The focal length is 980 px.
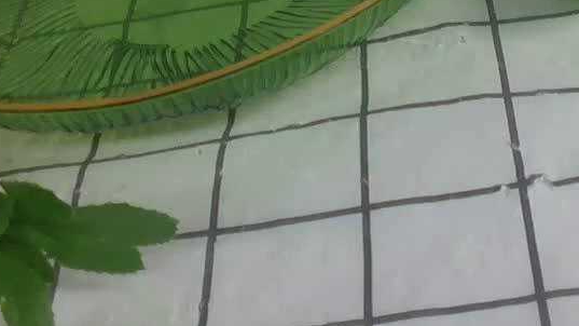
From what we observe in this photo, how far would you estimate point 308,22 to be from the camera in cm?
36.6

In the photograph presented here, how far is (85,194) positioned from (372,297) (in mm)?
110

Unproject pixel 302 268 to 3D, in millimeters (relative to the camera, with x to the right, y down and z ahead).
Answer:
(4, 30, 286)

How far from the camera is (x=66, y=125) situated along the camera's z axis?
0.327m

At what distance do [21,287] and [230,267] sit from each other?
57 mm

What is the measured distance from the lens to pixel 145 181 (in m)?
0.329

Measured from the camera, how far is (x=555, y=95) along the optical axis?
30.6 centimetres

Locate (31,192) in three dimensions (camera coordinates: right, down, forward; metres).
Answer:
(-0.068, 0.008, 0.273)

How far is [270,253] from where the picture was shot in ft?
0.964

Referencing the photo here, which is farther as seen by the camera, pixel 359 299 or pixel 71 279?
pixel 71 279

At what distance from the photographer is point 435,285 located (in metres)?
0.269

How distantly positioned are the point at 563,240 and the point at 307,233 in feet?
0.249

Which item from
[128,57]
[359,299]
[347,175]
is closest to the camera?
[359,299]

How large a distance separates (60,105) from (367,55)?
104 millimetres

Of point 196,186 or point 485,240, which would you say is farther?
point 196,186

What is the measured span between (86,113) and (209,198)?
4.5 centimetres

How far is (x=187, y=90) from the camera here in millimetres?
301

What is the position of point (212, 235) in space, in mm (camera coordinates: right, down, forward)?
(-23, 22, 305)

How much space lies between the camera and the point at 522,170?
0.289 m

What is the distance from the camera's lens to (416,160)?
30.3cm

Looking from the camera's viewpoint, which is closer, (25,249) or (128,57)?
(25,249)

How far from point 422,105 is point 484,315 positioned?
0.086 meters

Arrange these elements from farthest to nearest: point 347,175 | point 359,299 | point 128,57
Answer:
point 128,57, point 347,175, point 359,299
